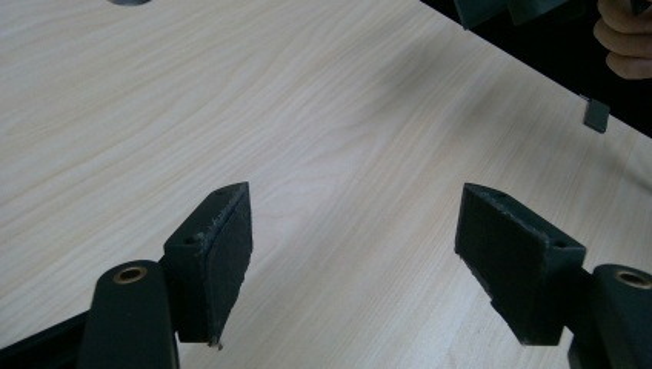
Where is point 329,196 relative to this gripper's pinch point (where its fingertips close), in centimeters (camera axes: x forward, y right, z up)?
(13.4, -0.7, -0.1)

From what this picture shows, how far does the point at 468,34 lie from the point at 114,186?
15.28 inches

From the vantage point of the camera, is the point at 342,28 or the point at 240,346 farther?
the point at 342,28

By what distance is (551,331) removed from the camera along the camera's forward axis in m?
0.07

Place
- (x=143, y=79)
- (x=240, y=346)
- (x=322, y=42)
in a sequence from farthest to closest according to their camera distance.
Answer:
(x=322, y=42) → (x=143, y=79) → (x=240, y=346)

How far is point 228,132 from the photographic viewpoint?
261mm

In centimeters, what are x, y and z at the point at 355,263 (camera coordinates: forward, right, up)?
(22.4, 2.0, -5.3)

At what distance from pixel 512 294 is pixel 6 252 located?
0.26 meters

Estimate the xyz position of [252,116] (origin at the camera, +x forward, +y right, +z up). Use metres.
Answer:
(0.273, -0.060, 0.056)

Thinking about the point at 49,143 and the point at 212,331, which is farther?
the point at 49,143

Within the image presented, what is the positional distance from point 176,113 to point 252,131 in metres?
0.06

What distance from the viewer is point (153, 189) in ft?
0.75

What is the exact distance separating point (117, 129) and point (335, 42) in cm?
21.5

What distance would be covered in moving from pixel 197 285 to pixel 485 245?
0.07m

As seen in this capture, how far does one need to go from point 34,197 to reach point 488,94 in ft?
1.26

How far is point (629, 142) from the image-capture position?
0.33m

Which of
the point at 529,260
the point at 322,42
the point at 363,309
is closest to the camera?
the point at 529,260

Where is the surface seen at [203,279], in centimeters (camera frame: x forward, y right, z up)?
(6.7, -2.5, -1.9)

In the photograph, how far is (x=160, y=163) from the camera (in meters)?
0.24

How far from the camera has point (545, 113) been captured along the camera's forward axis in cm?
33.5

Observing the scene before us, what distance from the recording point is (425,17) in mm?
386

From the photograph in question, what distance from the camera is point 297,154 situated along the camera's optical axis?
261 mm

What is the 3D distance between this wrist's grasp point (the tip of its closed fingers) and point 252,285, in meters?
0.12

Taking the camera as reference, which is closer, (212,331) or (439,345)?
(212,331)

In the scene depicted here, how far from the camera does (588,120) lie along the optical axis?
0.34 m

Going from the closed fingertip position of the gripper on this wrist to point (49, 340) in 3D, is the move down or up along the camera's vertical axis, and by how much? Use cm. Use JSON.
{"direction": "down", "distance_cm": 2.0}

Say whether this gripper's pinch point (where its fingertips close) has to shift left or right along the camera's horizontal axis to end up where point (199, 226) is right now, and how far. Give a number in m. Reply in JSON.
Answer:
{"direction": "left", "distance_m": 0.038}
